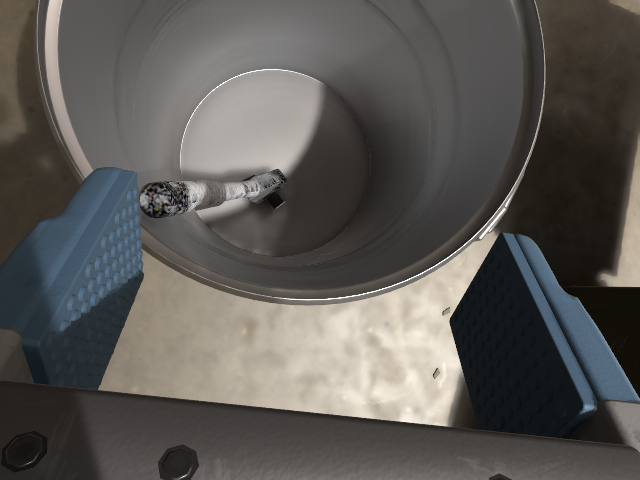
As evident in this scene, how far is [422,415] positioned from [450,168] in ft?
0.97

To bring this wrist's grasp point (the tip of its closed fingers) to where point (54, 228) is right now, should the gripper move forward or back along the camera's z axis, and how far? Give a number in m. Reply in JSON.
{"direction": "back", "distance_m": 0.039}

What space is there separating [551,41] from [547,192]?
0.619 ft

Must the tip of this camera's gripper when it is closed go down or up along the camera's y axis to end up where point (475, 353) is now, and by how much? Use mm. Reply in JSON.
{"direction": "down", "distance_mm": 27}

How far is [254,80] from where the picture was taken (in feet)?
1.65

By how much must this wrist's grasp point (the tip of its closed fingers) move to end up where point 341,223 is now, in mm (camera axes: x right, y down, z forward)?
(25, -22, 375)

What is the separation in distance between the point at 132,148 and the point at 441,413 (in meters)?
0.41

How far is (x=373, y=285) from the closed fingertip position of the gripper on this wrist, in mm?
131

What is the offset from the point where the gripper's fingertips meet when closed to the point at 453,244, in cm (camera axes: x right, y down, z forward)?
(7.8, -0.2, 13.5)

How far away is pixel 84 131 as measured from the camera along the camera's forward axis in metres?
0.25

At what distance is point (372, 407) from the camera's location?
0.50 meters

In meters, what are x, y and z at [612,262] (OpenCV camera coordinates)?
(0.351, 0.027, 0.560)

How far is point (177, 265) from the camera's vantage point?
22.8 cm

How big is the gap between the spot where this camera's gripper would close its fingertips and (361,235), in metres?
0.29

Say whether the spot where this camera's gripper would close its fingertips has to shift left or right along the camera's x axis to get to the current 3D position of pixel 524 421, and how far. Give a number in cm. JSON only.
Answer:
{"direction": "right", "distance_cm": 4.7}

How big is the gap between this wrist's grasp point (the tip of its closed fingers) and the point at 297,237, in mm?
367

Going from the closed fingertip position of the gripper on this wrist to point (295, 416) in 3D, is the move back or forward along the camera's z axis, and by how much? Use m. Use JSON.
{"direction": "back", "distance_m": 0.066}

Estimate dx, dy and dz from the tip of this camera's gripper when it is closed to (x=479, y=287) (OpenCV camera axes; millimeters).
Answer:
(47, 9, 1)

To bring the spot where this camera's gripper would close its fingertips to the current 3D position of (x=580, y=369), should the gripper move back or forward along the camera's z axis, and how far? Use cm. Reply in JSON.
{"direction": "back", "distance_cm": 3.9}

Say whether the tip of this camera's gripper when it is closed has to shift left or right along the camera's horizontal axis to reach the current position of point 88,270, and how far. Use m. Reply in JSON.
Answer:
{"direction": "left", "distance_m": 0.043}
